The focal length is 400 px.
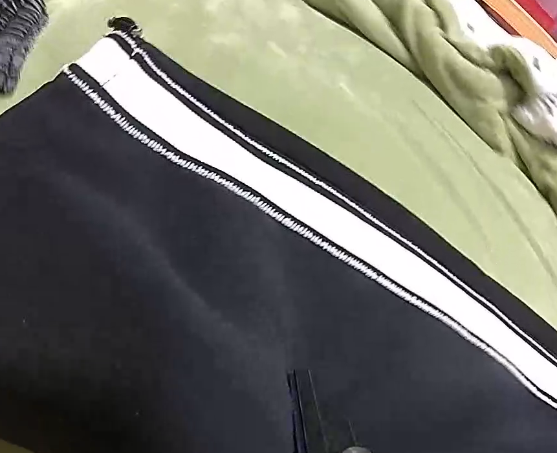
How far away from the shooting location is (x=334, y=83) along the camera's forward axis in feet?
1.337

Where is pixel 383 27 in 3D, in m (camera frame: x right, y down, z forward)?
(0.175, -0.338, 0.594)

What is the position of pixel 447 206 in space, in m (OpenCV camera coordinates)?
(0.163, -0.023, 0.362)

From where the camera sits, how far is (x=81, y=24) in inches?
10.40

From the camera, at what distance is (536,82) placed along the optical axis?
21.24 inches

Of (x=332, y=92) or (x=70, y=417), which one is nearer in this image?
(x=70, y=417)

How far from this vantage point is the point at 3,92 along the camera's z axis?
0.605 ft

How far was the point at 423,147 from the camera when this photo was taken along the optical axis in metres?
0.422

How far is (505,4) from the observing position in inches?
27.99

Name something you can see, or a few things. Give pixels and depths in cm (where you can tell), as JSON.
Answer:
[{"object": "bed", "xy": [212, 44], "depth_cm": 33.1}, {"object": "pants", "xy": [147, 297]}]

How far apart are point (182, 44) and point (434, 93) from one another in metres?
0.461

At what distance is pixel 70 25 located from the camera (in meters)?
0.257

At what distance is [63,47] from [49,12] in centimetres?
6.7

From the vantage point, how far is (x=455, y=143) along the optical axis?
19.66 inches

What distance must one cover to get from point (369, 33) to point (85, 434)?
0.672 meters

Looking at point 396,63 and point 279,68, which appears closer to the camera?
point 279,68

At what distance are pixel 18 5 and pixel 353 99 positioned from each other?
0.329m

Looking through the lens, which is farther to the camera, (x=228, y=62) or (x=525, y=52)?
(x=525, y=52)
